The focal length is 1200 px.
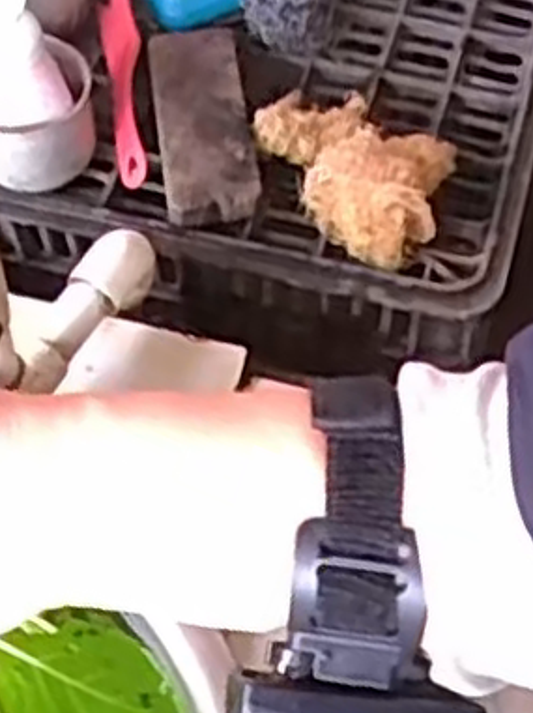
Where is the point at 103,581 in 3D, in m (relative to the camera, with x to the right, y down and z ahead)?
(-0.045, 0.062, 0.326)

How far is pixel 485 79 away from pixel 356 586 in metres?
0.581

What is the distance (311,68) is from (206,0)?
0.269 ft

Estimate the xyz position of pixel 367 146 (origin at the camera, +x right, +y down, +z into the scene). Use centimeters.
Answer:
(5.8, -12.1, 70.1)

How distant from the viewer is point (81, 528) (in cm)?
32.2

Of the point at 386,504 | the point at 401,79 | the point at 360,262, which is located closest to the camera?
the point at 386,504

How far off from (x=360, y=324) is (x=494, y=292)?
8.6cm

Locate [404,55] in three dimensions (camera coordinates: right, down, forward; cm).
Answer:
(9.3, -20.4, 82.2)

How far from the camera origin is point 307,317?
29.81 inches

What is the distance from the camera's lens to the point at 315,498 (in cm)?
31.0

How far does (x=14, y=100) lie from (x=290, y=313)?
21.3cm

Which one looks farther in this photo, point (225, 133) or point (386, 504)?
point (225, 133)

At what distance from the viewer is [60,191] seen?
731 millimetres

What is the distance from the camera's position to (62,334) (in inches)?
24.95

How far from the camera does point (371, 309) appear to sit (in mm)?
706

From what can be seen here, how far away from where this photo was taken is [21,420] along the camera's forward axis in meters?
0.313

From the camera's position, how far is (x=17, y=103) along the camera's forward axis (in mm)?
695

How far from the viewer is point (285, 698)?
32.6 cm

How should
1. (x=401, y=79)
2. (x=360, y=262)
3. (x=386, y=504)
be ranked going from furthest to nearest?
(x=401, y=79), (x=360, y=262), (x=386, y=504)

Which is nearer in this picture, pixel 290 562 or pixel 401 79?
pixel 290 562

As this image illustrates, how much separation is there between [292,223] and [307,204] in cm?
2.1

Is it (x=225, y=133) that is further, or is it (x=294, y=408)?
(x=225, y=133)

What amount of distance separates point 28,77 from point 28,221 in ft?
0.290
